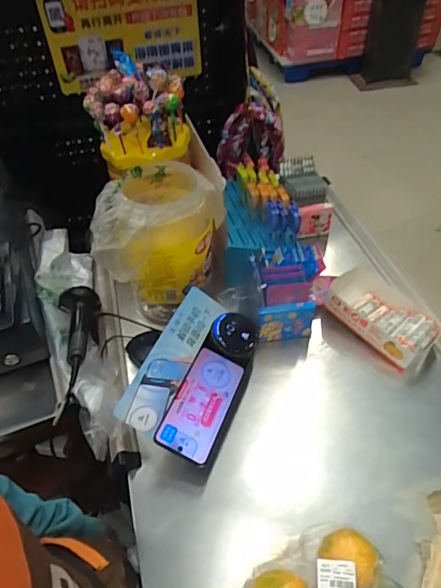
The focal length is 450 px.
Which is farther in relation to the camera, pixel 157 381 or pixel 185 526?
pixel 157 381

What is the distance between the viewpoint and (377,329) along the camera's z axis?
0.701m

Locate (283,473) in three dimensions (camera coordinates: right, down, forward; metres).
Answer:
(0.082, 0.236, 0.592)

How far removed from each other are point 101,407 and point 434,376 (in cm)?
50.0

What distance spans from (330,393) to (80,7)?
91.7cm

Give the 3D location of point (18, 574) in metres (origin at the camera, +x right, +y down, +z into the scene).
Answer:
(-0.116, 0.161, 0.259)

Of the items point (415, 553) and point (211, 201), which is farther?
point (211, 201)

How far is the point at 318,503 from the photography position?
0.564 m

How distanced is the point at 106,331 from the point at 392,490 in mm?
495

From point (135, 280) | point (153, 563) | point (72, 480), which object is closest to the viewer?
point (153, 563)

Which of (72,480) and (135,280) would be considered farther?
(72,480)

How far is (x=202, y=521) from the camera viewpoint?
55.6cm

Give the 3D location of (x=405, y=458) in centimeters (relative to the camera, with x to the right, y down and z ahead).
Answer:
(24.5, 21.8, 59.7)

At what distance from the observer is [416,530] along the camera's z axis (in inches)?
21.20

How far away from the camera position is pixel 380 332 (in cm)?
69.7

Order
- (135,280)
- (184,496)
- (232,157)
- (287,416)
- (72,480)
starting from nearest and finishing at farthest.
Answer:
(184,496), (287,416), (135,280), (72,480), (232,157)

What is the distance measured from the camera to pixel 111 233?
63.6cm

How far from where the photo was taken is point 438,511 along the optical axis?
554 mm

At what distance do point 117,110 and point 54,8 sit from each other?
1.377ft

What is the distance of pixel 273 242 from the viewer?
82.6 centimetres

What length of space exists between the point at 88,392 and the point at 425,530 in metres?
0.481

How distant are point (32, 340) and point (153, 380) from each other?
0.212 m

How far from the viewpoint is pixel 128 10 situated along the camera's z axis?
986 millimetres
